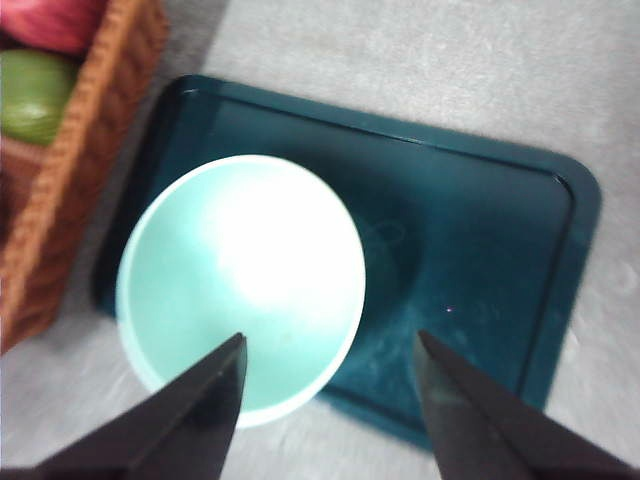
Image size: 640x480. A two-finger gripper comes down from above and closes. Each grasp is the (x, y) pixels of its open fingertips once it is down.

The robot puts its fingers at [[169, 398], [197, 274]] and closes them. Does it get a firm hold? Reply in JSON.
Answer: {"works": false, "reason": "slips"}

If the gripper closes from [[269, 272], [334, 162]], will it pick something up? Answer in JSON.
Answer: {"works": true}

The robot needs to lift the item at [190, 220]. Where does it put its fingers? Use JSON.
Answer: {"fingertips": [[265, 263], [290, 155]]}

